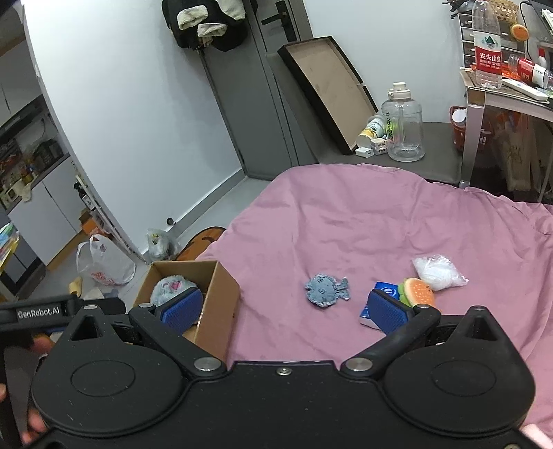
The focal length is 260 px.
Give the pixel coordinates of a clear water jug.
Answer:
[404,128]

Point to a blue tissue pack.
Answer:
(390,287)

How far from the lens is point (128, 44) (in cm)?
89.2

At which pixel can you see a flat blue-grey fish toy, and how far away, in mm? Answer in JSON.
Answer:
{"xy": [327, 288], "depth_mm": 394}

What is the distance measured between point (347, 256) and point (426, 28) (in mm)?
845

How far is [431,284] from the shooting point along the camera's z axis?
1.066 ft

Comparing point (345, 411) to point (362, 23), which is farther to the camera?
point (362, 23)

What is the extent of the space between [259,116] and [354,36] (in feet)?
2.414

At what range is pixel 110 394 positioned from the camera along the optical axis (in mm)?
38

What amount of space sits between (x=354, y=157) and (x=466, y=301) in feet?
1.879

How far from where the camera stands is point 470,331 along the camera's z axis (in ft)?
0.220

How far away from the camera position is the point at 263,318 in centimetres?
39.8

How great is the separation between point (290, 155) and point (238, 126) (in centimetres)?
40.4

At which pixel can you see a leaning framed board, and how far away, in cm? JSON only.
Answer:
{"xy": [328, 90], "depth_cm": 77.1}

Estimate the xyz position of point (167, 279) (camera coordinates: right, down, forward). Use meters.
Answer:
(-0.203, 0.089, 0.413)

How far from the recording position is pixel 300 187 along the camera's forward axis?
24.67 inches

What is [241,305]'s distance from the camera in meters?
0.432

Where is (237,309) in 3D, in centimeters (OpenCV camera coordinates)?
(-8.1, 14.2, 42.8)

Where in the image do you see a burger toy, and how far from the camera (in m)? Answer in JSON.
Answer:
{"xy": [416, 292], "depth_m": 0.308}

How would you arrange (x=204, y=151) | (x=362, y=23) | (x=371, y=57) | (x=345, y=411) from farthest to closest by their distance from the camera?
1. (x=204, y=151)
2. (x=371, y=57)
3. (x=362, y=23)
4. (x=345, y=411)

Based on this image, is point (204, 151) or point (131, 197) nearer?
point (131, 197)

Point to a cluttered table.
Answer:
[501, 90]

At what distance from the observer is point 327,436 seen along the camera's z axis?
36 millimetres
